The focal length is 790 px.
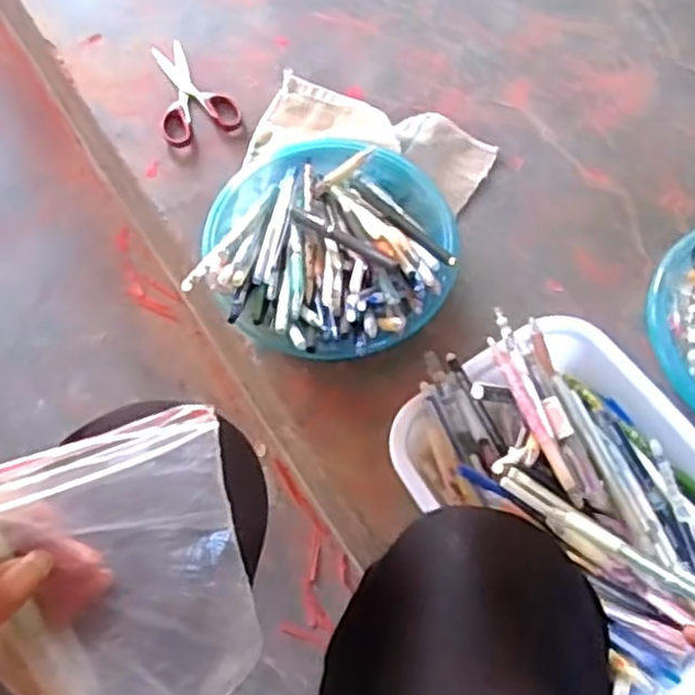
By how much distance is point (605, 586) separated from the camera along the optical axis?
0.59 m

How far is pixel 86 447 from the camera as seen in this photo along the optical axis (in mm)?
259

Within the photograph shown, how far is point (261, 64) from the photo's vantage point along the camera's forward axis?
875 millimetres

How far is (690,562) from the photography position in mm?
608

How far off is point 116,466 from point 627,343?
604 millimetres

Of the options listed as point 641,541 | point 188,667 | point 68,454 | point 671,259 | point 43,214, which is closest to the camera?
point 68,454

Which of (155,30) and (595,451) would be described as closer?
(595,451)

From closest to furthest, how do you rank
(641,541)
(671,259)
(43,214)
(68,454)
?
(68,454)
(641,541)
(671,259)
(43,214)

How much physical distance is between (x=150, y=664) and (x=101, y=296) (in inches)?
28.95

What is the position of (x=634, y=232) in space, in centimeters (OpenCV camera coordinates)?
(28.8, -11.7, 79.4)

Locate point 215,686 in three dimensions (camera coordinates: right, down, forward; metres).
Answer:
(-0.058, 0.147, 0.351)

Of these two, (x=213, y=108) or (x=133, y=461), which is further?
(x=213, y=108)

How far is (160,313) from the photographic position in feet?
3.19

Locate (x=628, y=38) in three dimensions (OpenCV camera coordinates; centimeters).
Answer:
(32.6, -35.9, 90.3)

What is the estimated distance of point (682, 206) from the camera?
80.8 cm

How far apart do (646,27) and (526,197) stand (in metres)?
0.28

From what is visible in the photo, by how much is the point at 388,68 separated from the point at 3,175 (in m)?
0.52

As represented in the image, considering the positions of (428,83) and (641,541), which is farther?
(428,83)

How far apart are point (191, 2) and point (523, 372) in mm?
618

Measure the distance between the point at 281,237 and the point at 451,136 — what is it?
241 millimetres

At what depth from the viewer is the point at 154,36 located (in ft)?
2.95

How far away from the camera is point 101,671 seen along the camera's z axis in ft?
1.07

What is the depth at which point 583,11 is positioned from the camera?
0.92 meters
